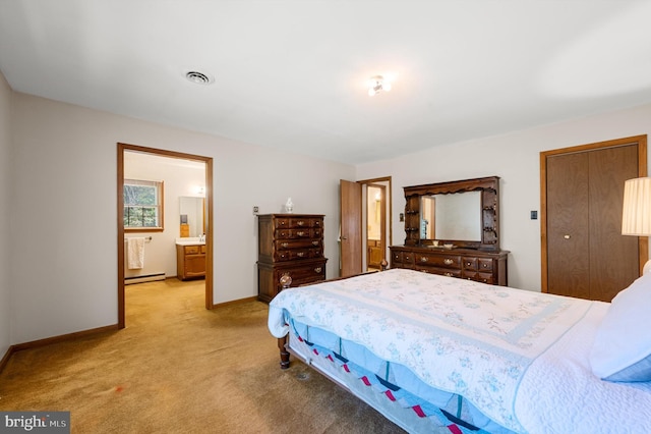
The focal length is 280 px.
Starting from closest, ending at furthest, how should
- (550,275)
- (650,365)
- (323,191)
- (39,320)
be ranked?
1. (650,365)
2. (39,320)
3. (550,275)
4. (323,191)

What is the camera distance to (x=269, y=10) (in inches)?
62.6

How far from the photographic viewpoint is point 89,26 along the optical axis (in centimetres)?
173

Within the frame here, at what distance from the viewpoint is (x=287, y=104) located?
2.84m

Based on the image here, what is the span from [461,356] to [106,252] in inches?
139

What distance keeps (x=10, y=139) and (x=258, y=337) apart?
293 cm

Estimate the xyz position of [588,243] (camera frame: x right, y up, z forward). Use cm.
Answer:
(299, -31, 314)

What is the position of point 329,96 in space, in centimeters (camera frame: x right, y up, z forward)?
(3, 116, 266)

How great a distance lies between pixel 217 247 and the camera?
153 inches

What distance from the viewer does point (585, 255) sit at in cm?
317

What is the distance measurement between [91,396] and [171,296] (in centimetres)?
269

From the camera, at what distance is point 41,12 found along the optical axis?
1.61 m

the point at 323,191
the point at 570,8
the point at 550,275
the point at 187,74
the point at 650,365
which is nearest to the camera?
the point at 650,365

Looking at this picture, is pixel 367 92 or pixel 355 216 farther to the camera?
pixel 355 216

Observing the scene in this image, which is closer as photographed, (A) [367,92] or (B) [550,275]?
(A) [367,92]

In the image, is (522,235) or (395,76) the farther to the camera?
(522,235)

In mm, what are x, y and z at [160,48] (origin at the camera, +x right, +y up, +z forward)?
(-1152, 1174, 1926)

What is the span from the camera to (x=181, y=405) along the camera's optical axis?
1.79 m

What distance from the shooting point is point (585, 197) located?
3.16 metres

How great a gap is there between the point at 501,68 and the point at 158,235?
6.32m

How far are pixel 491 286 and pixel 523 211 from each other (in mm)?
2011

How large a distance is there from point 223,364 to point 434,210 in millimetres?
3708

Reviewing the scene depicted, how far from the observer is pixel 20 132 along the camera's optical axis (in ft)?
8.55
